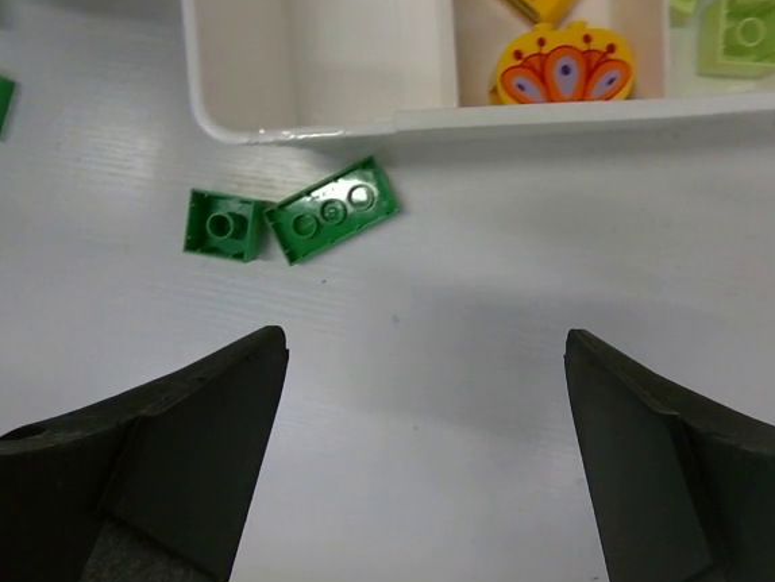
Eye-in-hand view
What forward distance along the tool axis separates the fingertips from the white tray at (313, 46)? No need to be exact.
Approx. 0.18 m
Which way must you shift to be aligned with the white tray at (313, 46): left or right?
Left
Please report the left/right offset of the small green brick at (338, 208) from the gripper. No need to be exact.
Left: 0.05 m
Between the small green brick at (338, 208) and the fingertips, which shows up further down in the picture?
The fingertips
